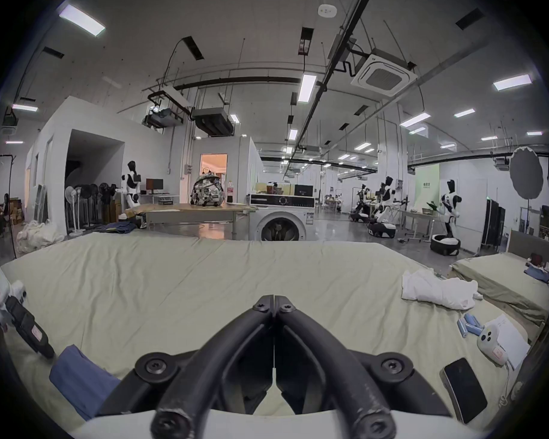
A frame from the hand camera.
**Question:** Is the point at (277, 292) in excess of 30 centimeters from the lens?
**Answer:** yes

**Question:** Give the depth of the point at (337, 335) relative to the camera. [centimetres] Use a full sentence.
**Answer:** The distance between the lens and the point at (337, 335) is 30 centimeters.

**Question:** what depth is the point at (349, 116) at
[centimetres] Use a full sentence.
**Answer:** The point at (349, 116) has a depth from the camera of 711 centimeters.

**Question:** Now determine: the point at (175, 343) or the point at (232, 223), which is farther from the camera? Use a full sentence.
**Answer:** Between the point at (175, 343) and the point at (232, 223), the greater distance from the camera belongs to the point at (232, 223).

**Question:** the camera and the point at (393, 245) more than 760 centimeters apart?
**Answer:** no

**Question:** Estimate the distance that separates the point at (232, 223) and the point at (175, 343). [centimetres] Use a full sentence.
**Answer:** Measured in 3D, the distance from the point at (232, 223) to the point at (175, 343) is 131 centimeters.

